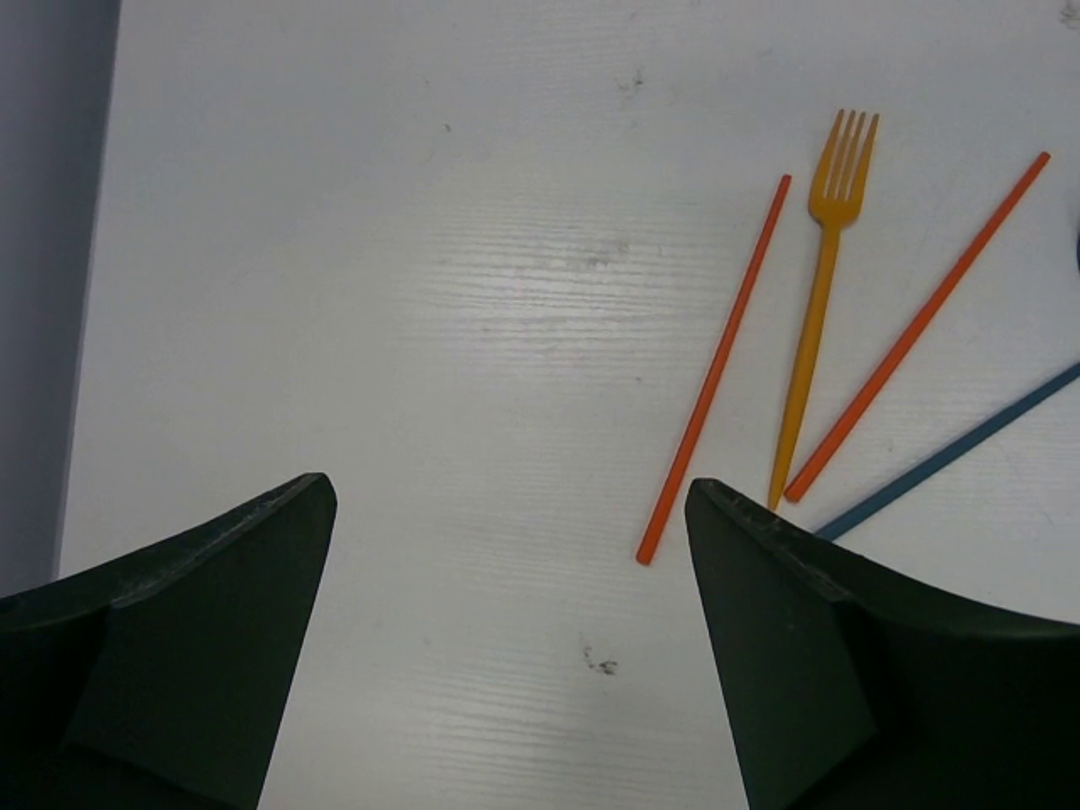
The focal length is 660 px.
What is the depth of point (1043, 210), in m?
0.28
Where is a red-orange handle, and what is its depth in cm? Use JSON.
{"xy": [920, 329], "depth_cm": 28.4}
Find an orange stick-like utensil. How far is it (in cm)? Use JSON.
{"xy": [718, 363], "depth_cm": 29.6}
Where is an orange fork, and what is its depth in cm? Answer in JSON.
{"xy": [819, 287], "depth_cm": 29.1}
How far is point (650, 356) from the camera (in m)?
0.30
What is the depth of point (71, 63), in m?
0.37
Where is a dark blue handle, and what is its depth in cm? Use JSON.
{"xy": [954, 456], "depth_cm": 27.8}
